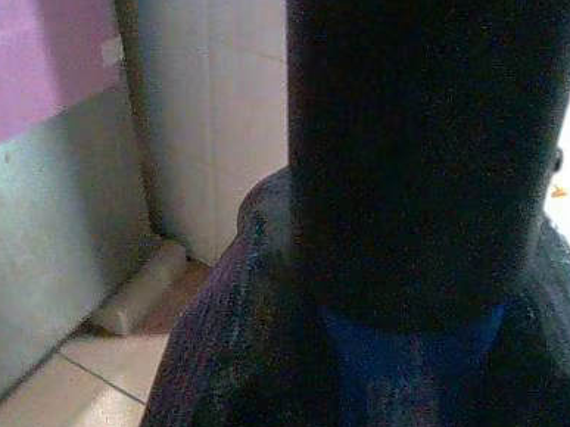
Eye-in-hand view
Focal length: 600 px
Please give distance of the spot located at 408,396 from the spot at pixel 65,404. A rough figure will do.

approx. 1031 mm

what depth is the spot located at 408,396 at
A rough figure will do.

approx. 66 mm

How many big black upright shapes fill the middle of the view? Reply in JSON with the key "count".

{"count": 1}

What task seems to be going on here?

Unclear; perhaps handling a dark object.

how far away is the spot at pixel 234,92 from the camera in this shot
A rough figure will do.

approx. 915 mm

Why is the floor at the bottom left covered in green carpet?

It isn't; it's pale tile.

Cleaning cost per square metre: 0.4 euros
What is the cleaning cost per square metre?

0.4 euros

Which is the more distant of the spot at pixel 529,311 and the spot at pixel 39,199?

the spot at pixel 39,199

